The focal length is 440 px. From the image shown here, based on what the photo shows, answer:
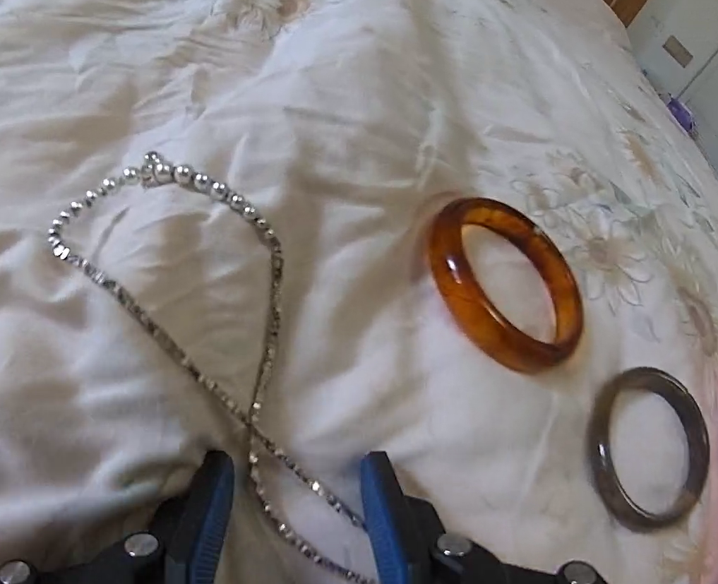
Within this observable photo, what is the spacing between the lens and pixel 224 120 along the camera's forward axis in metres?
0.13

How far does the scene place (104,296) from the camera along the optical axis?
0.278ft

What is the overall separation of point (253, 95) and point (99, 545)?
141 millimetres

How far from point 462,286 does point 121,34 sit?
0.639 feet

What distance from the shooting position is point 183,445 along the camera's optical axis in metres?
0.08

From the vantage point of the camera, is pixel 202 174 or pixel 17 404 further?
pixel 202 174

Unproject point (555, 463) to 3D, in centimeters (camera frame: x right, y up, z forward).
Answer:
(7.2, -5.7, 13.3)

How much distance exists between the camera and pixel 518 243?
17.8 centimetres

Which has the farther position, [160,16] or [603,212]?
[603,212]

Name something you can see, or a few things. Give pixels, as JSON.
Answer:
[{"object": "silver beaded necklace", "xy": [176, 269]}, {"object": "dark grey bangle", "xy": [649, 450]}, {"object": "amber bangle", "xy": [505, 284]}]

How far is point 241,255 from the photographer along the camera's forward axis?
0.360 feet

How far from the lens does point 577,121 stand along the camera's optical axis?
308 mm

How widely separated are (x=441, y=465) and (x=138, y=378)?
0.287ft

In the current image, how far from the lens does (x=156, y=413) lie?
0.08 m

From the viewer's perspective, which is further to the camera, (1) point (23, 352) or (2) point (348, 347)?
(2) point (348, 347)

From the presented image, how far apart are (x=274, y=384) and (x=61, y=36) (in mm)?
191

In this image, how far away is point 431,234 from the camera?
0.499 ft

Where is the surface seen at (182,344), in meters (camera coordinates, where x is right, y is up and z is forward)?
(-0.039, -0.011, 0.090)
